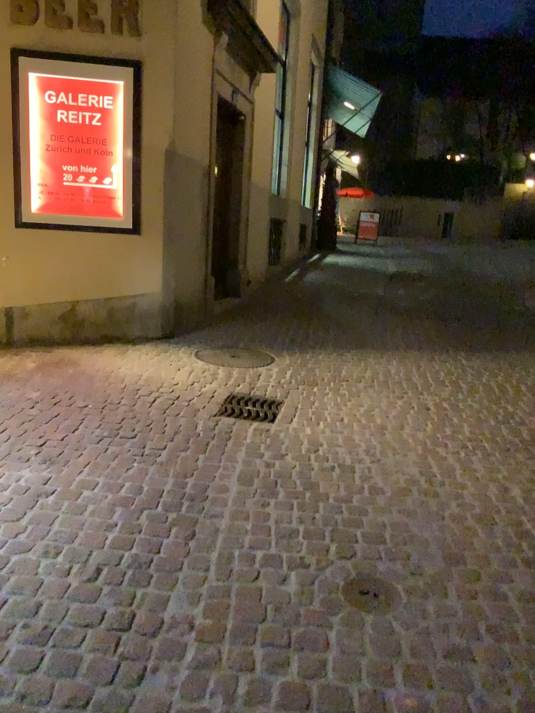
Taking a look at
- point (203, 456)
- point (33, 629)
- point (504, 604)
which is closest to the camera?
point (33, 629)

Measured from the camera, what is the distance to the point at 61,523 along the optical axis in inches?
92.2

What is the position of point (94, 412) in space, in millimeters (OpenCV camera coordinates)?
(-1049, 389, 3615)

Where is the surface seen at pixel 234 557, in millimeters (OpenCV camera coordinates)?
(-123, 790, 2242)

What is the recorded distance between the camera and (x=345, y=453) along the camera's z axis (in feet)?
10.7

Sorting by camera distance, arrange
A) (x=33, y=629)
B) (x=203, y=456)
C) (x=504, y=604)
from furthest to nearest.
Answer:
(x=203, y=456) → (x=504, y=604) → (x=33, y=629)

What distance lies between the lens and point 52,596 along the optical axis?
6.31 feet

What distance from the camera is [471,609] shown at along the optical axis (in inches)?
78.6

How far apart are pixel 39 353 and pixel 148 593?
11.0 ft

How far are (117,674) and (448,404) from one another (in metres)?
3.08

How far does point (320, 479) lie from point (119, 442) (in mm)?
1097

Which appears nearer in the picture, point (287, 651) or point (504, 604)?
point (287, 651)

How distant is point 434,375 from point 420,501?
7.40 feet

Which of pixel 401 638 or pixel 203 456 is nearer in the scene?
pixel 401 638

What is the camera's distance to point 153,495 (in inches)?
104

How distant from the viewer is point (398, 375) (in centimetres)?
481

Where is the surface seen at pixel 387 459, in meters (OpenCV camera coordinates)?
(0.65, 0.60, 3.19)

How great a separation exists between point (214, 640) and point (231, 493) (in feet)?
3.16

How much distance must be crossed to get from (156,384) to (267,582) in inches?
93.6

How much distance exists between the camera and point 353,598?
2.03m

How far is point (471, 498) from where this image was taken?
9.07 ft

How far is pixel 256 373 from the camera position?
15.5 feet
